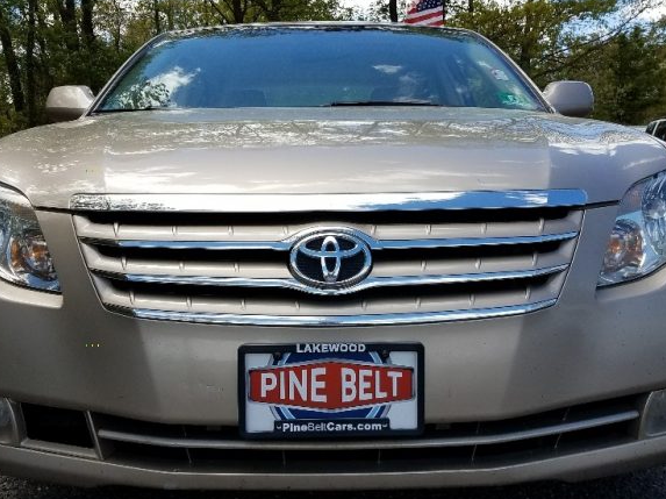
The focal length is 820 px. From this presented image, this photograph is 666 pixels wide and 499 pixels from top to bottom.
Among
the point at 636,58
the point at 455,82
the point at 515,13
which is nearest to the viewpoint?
the point at 455,82

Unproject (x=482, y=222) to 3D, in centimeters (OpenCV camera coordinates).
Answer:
(30, -5, 166)

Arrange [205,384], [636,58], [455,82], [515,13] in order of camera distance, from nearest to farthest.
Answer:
[205,384] → [455,82] → [515,13] → [636,58]

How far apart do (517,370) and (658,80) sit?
3749 cm

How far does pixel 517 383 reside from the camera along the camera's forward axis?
63.7 inches

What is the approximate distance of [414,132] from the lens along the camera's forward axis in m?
2.04

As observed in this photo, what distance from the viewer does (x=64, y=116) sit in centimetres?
298

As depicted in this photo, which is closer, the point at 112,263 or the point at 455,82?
the point at 112,263

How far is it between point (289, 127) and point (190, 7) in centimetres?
3003

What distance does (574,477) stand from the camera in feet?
5.60

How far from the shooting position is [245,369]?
1584 millimetres

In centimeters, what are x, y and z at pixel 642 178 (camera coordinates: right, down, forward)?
(70, -16, 187)

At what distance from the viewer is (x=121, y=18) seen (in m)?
25.4

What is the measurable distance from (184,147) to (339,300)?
56 cm

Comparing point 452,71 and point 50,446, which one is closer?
point 50,446

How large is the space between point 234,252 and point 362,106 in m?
1.20

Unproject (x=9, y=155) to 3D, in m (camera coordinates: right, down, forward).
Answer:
(-0.78, -0.23, 1.98)

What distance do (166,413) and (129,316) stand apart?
206 millimetres

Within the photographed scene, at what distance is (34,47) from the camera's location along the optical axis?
1655cm

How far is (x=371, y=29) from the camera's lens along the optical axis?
3426 millimetres

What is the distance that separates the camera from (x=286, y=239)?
5.31ft

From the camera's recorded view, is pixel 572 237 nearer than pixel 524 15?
Yes

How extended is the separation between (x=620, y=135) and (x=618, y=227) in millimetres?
453
